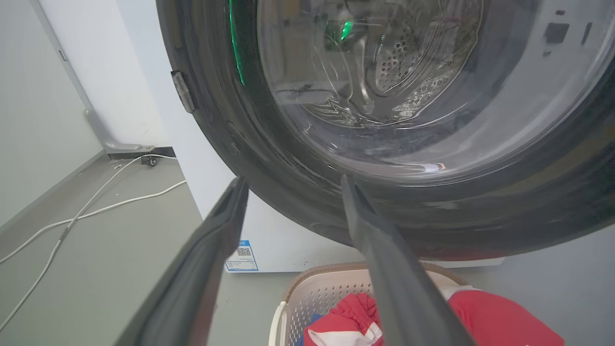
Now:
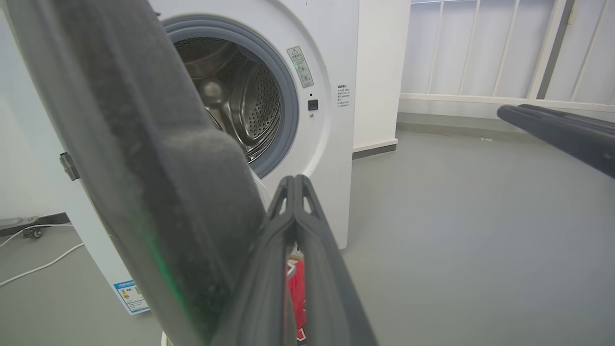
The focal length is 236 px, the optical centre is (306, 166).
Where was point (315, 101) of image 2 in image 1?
[562, 25]
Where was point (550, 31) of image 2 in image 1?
out of view
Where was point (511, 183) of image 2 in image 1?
out of view
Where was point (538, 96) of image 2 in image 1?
out of view
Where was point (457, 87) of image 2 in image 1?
out of view
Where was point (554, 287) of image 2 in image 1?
out of view
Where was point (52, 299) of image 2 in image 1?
[156, 231]
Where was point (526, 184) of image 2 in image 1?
out of view
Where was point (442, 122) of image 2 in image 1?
out of view
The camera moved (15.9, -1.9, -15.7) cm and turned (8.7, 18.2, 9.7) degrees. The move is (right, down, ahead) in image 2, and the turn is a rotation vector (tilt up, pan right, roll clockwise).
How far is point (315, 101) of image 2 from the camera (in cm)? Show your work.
Same point in image 1: (562, 25)
Lens distortion: too large to triangulate
Depth ≈ 51.9 cm
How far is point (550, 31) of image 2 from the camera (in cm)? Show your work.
Same point in image 1: out of view, so can't triangulate
Depth ≈ 130.2 cm
